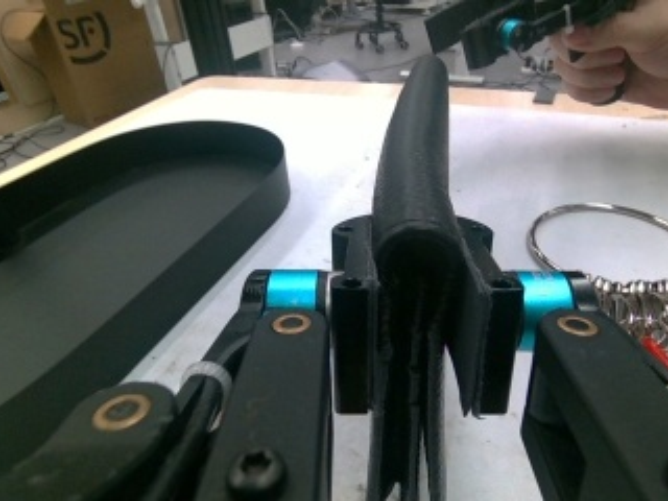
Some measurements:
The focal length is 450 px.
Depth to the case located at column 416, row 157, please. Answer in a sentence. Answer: In this image, the depth of the case located at column 416, row 157 is roughly 0.112 m.
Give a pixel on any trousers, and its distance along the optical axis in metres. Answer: I can't see the trousers here.
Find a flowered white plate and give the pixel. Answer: I can't see the flowered white plate here.
